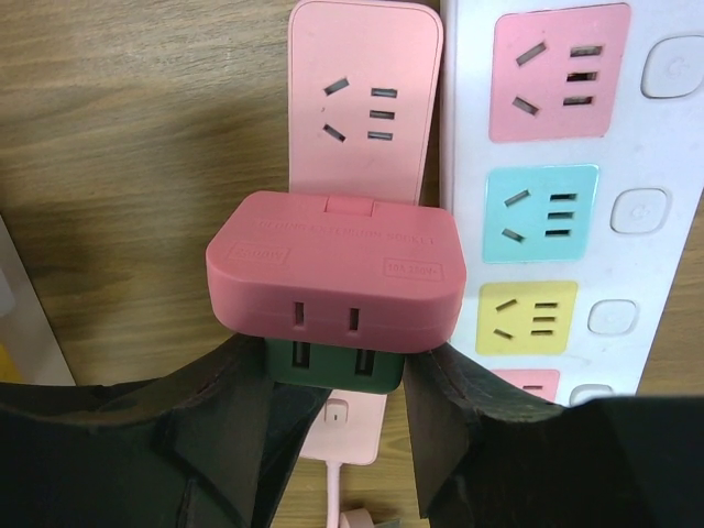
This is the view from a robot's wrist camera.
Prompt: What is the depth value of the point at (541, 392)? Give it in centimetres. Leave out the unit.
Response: 18.0

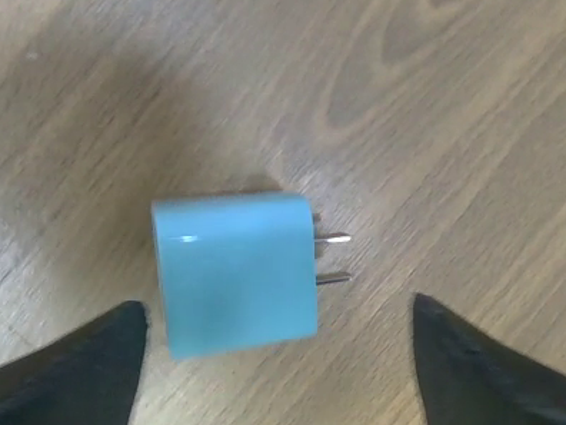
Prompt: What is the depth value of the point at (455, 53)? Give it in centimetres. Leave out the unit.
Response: 18.7

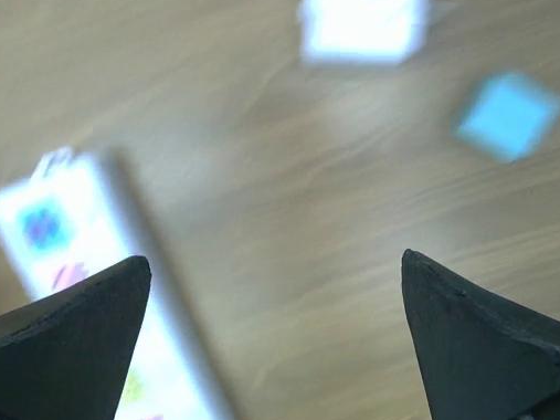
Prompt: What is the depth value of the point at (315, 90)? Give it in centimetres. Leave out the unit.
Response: 28.7

